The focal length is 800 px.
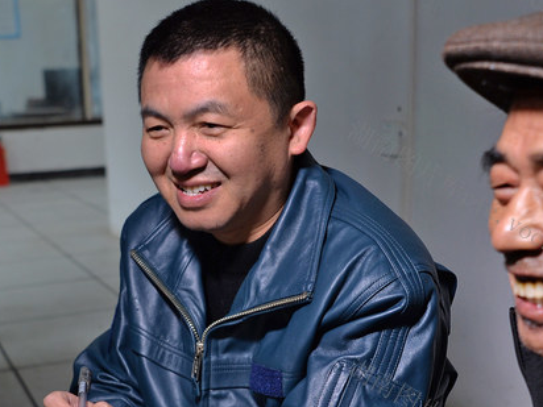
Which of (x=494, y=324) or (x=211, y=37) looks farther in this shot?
(x=494, y=324)

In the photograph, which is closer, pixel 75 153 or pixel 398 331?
pixel 398 331

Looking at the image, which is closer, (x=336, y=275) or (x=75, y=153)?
(x=336, y=275)

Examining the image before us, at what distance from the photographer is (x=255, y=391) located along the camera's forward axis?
1.31m

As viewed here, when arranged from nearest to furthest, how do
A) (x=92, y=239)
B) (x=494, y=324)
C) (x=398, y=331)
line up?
(x=398, y=331), (x=494, y=324), (x=92, y=239)

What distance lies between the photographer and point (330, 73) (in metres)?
3.38

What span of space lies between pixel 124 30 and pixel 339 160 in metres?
2.71

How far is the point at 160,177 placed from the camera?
4.81 ft

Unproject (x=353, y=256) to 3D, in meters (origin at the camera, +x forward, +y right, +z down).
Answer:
(1.30, 0.13, 0.09)

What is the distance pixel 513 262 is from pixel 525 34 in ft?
0.79

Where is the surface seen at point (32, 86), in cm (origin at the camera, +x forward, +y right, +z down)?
(907, -272, -132)

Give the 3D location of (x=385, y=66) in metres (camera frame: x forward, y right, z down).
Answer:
(3.06, 0.41, -0.49)

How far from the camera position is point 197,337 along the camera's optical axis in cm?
137

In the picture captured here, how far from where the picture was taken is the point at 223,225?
4.64 ft

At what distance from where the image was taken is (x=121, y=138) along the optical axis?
566 cm

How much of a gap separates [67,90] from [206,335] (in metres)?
8.34

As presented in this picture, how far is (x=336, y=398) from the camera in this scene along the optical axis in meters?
1.16

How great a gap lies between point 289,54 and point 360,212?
1.03 ft

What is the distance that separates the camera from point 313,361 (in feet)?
4.07

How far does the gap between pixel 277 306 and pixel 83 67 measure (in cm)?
832

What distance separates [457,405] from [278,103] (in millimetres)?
1891

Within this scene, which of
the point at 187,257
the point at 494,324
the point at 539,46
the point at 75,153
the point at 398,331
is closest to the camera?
the point at 539,46

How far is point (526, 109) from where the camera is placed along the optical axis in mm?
910
